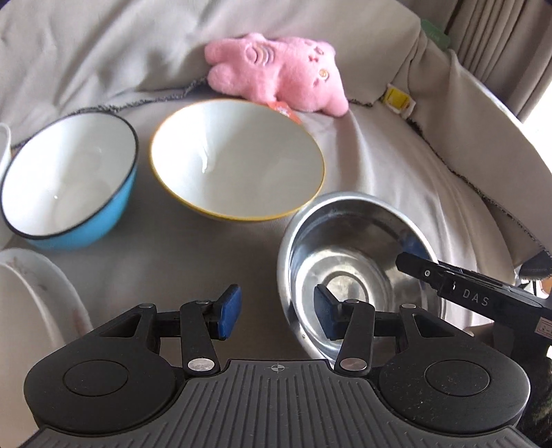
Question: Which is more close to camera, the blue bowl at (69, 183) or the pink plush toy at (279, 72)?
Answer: The blue bowl.

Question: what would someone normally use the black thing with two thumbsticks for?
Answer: playing video games

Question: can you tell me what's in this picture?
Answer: several bowls and a pink plush toy sit on grey fabric, with a black game controller at the bottom and a black gripper at the right.

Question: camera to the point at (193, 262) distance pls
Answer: Approx. 219 millimeters.

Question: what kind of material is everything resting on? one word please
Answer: fabric

